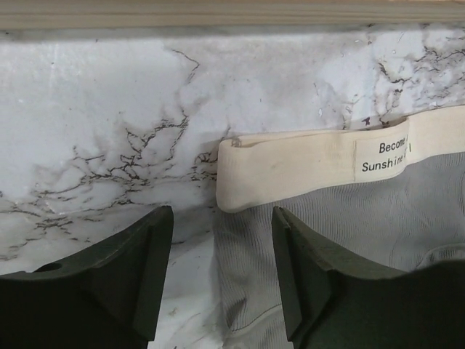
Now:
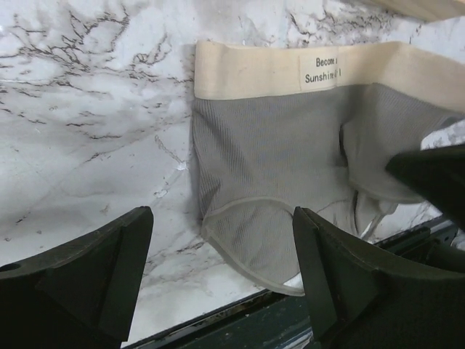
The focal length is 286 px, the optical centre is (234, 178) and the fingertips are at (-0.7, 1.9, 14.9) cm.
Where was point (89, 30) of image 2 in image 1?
[146, 142]
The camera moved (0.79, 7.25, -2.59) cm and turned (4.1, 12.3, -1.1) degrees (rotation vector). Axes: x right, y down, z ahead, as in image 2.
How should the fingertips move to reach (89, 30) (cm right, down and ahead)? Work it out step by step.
Match in image 1: (146, 142)
Lens distortion: small
Without the rotation = (146, 142) rotated by (-4.1, -12.3, 1.1) degrees = (74, 158)
Disparity in y = 158 - 30 = 128 px
Pixels from centre = 158 - 178 = -20 px
Depth = (focal length × move down - pixels from centre × move ahead) / disparity = (286 × 7.25 - (-20) × (-2.59)) / 128 = (2073.5 - 51.8) / 128 = 2021.7 / 128 = 15.8 cm
Right of the camera ≈ -8.2 cm
Down from the camera ≈ -8.3 cm
Offset = (right, down, depth) - fingertips = (-8.2, -8.3, 15.8) - (-0.7, 1.9, 14.9) = (-7.5, -10.2, 0.9) cm
Is that point where the fingertips would close? no
